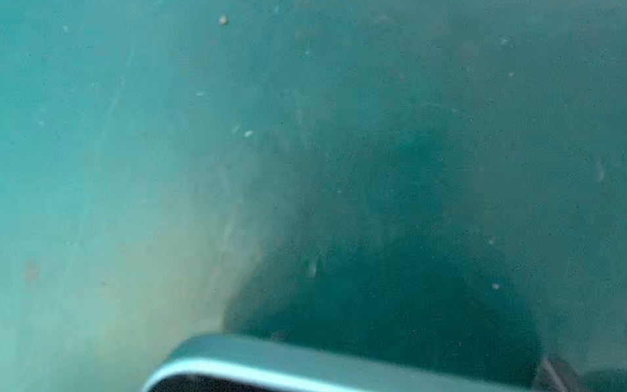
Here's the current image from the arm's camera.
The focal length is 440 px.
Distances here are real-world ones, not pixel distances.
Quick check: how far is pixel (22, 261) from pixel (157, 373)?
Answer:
distance from pixel (22, 261) to pixel (157, 373) is roughly 3 inches
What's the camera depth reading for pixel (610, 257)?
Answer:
The distance from the camera to pixel (610, 257) is 4 inches.
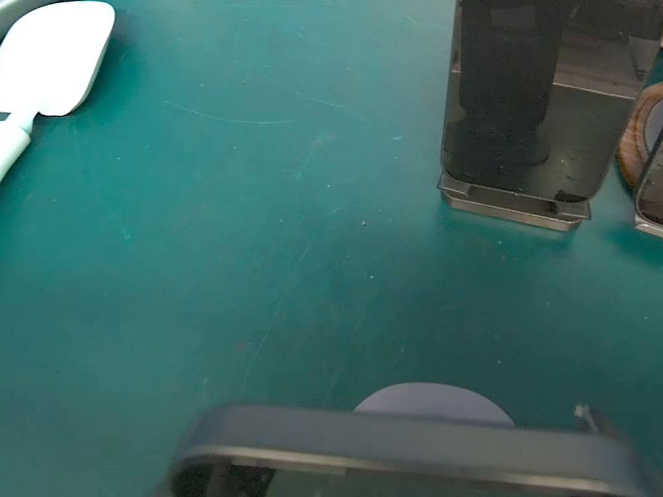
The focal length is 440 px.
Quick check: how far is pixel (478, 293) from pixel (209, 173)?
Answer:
distance from pixel (478, 293) to pixel (209, 173) is roughly 6 inches
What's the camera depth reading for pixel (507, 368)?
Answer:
The distance from the camera to pixel (507, 368) is 7 inches.
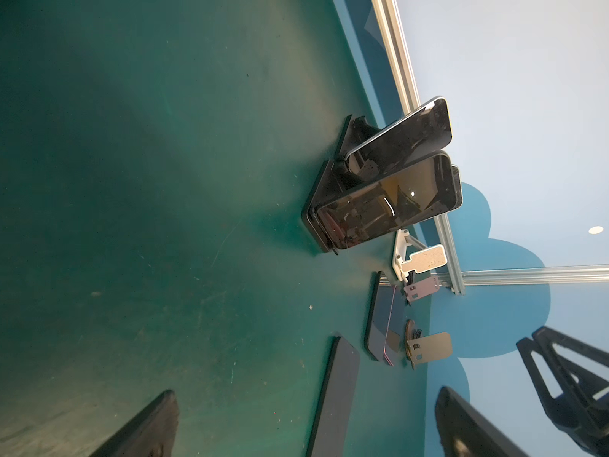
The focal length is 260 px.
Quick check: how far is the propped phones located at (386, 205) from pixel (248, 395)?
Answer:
distance from the propped phones located at (386, 205) to pixel (248, 395) is roughly 8 inches
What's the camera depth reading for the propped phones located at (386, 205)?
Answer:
The distance from the camera to the propped phones located at (386, 205) is 11 inches.
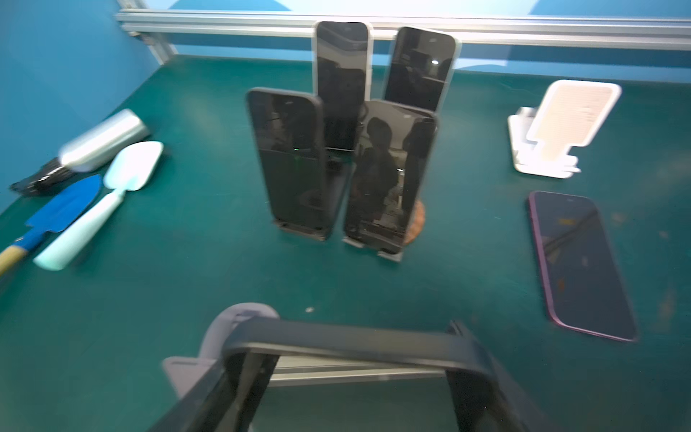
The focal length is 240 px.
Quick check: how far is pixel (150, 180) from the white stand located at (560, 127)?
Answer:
distance from pixel (150, 180) to the white stand located at (560, 127) is roughly 23 inches
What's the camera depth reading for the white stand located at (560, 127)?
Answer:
The distance from the camera to the white stand located at (560, 127) is 12 inches.
